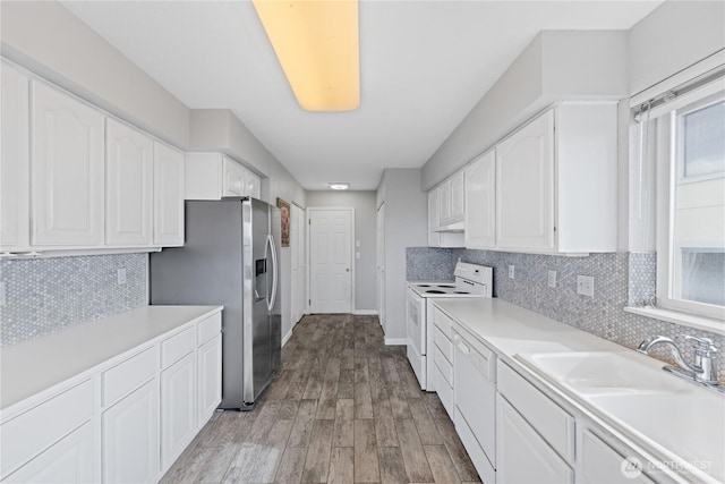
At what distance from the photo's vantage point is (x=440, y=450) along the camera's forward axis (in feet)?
7.62

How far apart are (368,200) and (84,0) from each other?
543 centimetres

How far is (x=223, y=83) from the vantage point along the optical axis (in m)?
2.24

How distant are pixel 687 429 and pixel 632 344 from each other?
523 mm

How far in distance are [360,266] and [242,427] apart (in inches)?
171

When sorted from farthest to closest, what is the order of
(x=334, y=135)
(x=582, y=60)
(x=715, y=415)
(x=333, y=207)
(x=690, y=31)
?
(x=333, y=207), (x=334, y=135), (x=582, y=60), (x=690, y=31), (x=715, y=415)

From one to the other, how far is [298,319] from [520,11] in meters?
5.35

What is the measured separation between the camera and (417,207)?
4691 mm

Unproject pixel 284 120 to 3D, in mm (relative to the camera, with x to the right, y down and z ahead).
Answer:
(-638, -997, 2891)

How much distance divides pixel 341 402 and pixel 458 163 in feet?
7.55

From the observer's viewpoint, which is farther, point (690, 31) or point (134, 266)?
point (134, 266)

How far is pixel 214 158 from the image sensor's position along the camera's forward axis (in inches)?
112

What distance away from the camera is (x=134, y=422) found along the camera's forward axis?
5.69 feet

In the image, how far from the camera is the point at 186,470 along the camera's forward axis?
2.09m

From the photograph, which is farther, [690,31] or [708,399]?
[690,31]

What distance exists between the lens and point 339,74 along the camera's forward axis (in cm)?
190

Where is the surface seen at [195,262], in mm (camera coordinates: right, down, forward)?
(-1327, 162, 2791)

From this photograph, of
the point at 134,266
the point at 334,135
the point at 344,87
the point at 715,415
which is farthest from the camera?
the point at 334,135

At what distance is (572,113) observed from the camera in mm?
1706

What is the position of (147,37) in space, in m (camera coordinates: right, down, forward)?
(-1.08, -1.03, 1.77)

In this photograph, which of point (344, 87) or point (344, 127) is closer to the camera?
point (344, 87)

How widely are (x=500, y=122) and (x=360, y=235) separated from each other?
186 inches

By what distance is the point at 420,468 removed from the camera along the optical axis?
7.01 feet
